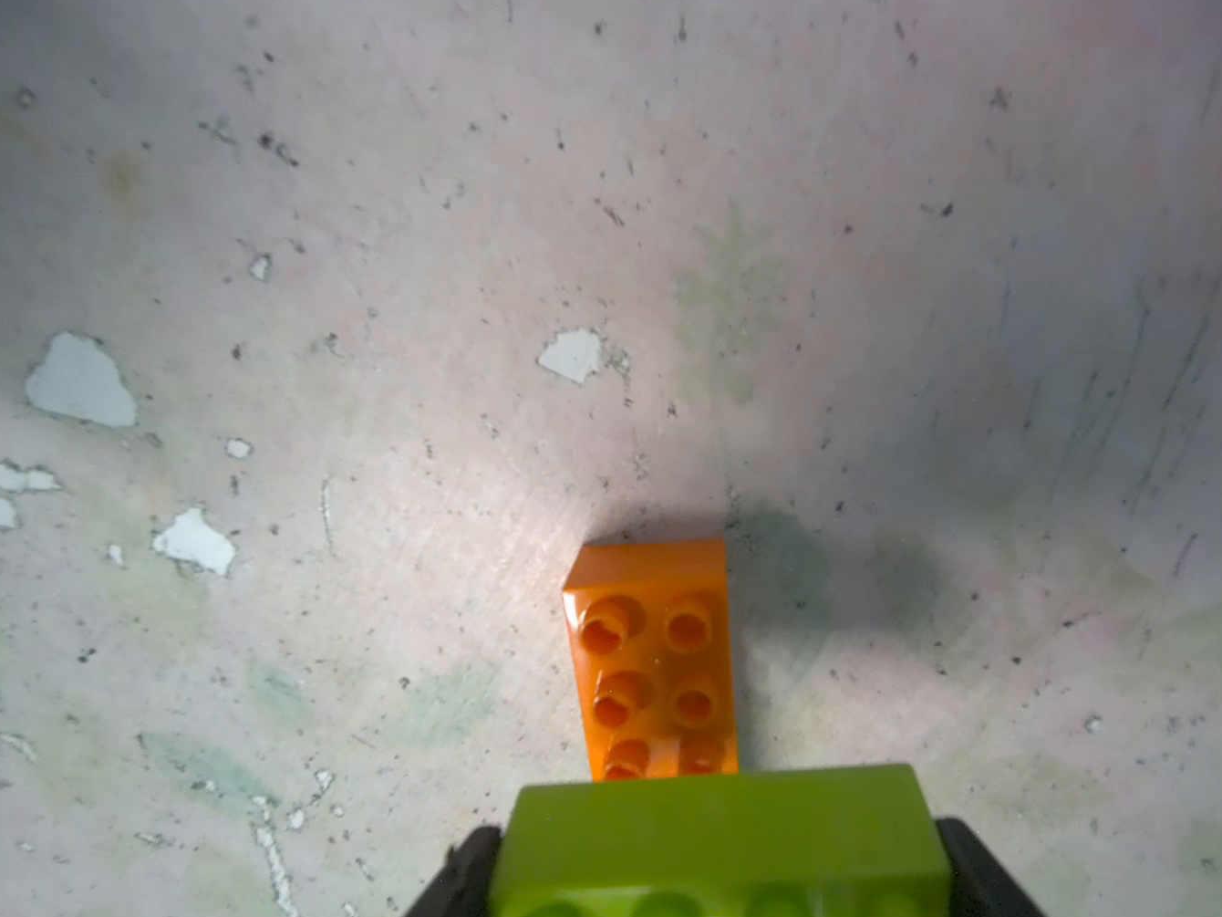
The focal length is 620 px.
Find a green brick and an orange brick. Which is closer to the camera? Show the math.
Green brick: pixel (704, 898), depth ≈ 7.0 cm
Orange brick: pixel (643, 598), depth ≈ 10.4 cm
Compare the depths: 7.0 < 10.4
Closer: green brick
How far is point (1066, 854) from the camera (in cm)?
16.3
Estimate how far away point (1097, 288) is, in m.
0.119
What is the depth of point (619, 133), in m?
0.111
